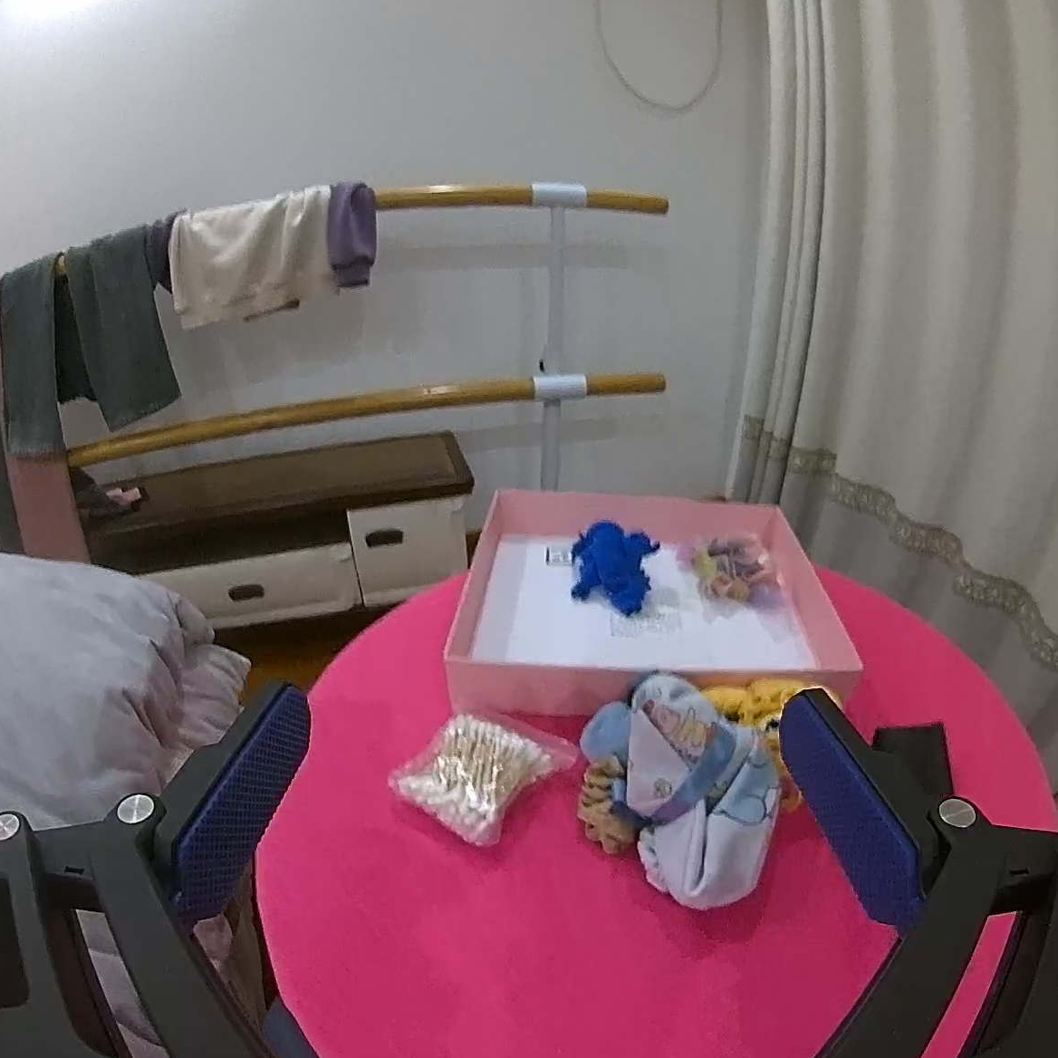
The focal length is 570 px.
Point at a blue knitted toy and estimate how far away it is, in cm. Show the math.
Position in the image: (608, 554)
Edge pixels: (571, 553), (648, 577)
Apparent size = sqrt((648 - 571)**2 + (577 - 553)**2) = 81 px
True size ~ 8.4 cm
Distance = focal length * true size / apparent size = 570 * 8.4 / 81 = 59.1 cm
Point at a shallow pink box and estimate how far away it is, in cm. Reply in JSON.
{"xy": [512, 637], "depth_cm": 49.7}
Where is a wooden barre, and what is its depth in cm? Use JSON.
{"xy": [315, 412], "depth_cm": 125.2}
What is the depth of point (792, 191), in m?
1.312
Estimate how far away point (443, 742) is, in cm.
36.8
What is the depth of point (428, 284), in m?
1.540
